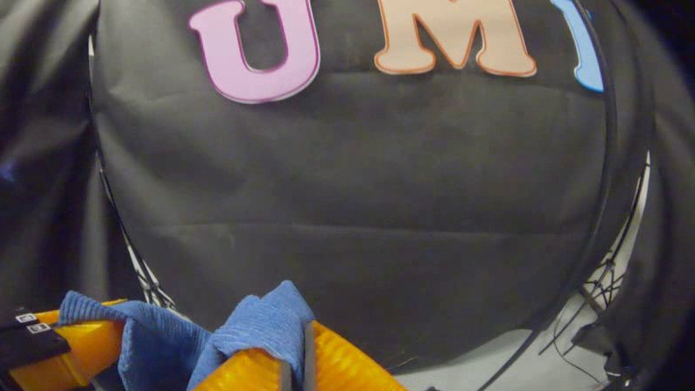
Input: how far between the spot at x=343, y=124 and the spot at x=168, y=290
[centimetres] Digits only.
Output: 68.5
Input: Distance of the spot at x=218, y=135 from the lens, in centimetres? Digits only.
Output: 50.8
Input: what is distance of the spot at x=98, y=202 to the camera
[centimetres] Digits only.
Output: 48.6
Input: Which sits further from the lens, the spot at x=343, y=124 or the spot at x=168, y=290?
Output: spot at x=168, y=290
